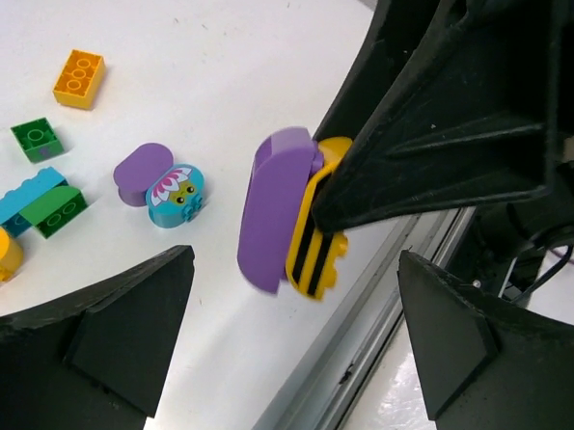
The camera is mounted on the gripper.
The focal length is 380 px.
Judged by distance to the camera, the purple lego at pixel (287, 158) versus the yellow lego at pixel (78, 84) is closer.
In this photo, the way the yellow lego at pixel (78, 84) must go, left or right, to reach the purple lego at pixel (287, 158) is right.
The yellow lego at pixel (78, 84) is the target; the vertical direction the purple lego at pixel (287, 158) needs to travel in the image is up.
